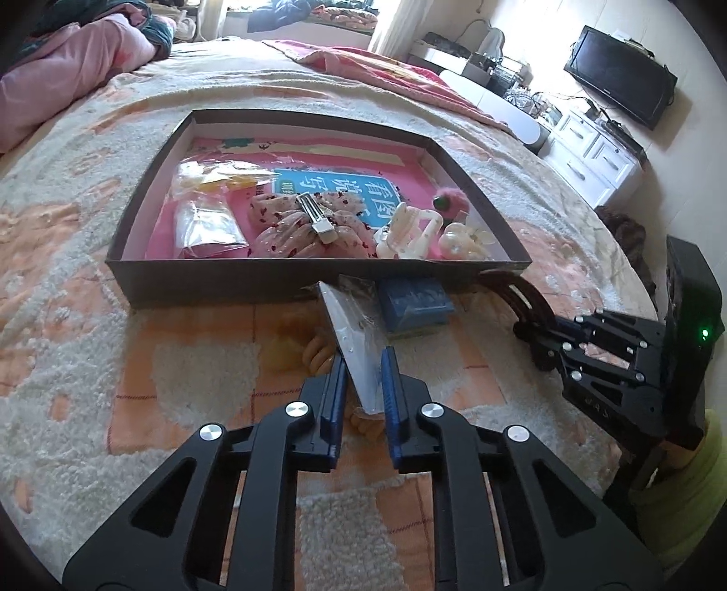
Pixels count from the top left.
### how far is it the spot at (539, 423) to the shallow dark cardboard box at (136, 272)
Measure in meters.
It comes to 0.260 m.

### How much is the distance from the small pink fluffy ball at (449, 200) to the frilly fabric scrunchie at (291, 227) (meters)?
It's about 0.155 m.

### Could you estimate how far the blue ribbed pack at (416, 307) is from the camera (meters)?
The camera is 0.157 m from the blue ribbed pack at (416, 307).

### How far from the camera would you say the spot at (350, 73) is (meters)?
About 0.548 m.

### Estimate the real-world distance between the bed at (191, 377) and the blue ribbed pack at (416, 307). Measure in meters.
The distance is about 0.127 m.

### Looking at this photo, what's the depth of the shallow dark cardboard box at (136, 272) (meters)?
About 0.105 m from the camera.

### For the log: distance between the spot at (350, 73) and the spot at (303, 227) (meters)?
About 0.633 m, straight-line.

